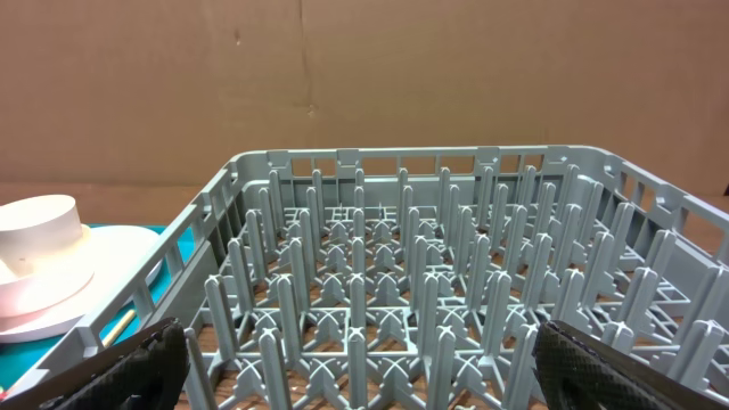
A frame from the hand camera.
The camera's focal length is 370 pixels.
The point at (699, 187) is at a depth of 0.586 metres.
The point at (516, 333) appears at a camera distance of 0.308 metres.
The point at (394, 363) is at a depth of 0.264 metres.
